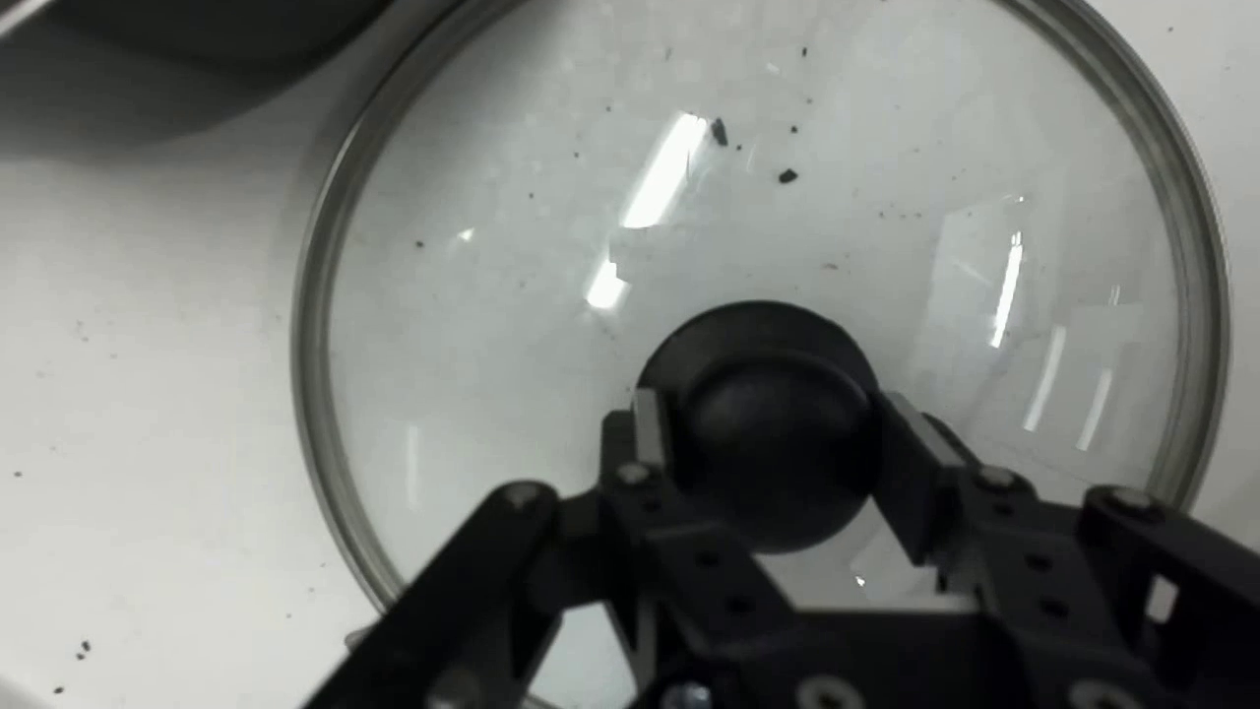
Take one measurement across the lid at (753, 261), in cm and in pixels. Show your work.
True span ~ 24.9 cm
Opposite edges: (300, 317), (1209, 206)
Span in pixels = sqrt((1209 - 300)**2 + (317 - 206)**2) = 916 px
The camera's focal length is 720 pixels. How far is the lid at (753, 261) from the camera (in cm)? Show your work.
Depth = focal length * true span / span in pixels = 720 * 24.9 / 916 = 19.6 cm
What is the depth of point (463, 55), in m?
0.195
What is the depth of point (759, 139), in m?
0.195
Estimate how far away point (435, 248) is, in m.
0.206
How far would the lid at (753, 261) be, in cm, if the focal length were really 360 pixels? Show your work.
Depth = focal length * true span / span in pixels = 360 * 24.9 / 916 = 9.8 cm
